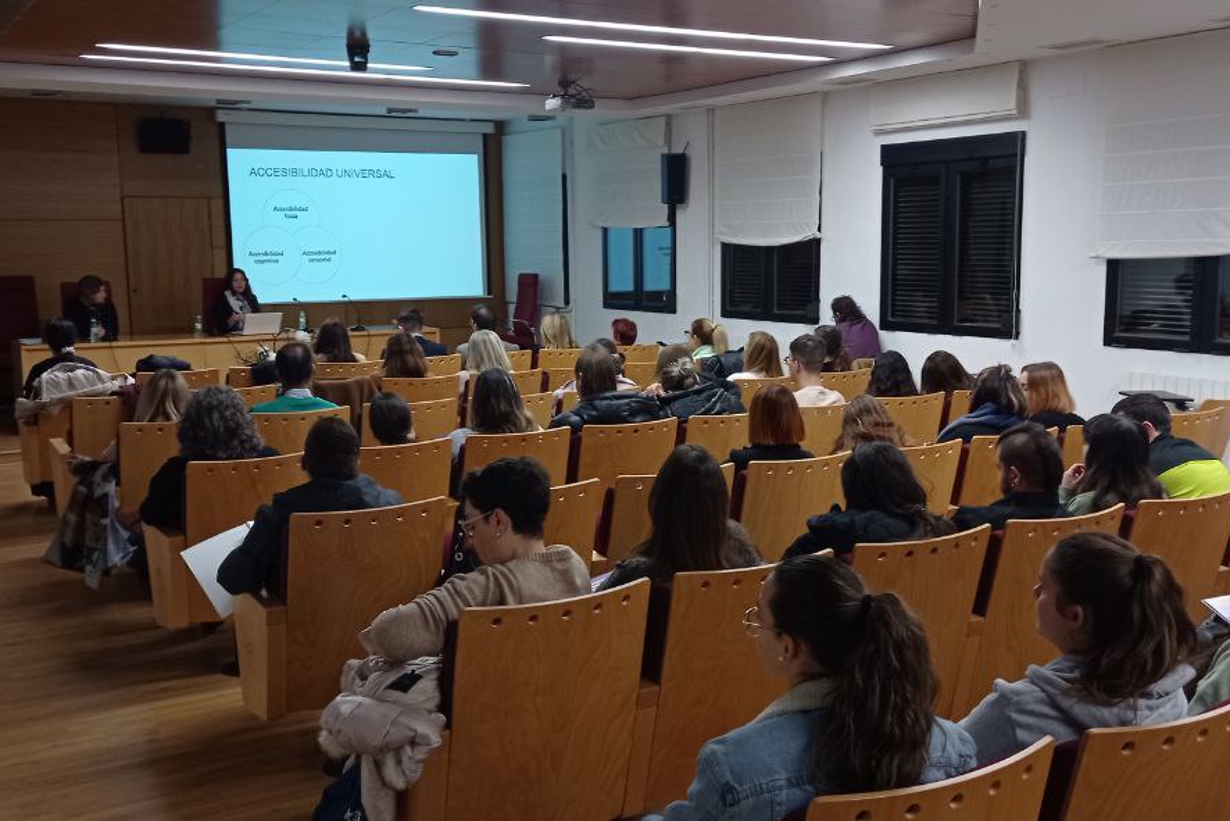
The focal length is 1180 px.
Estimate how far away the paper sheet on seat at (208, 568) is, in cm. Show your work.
Opposite edges: (199, 542), (231, 614)
Real size ≈ 25.5 cm
Apparent size = sqrt((231 - 199)^2 + (614 - 542)^2) = 79 px
Depth = focal length * real size / apparent size = 1180 * 25.5 / 79 = 380.9 cm
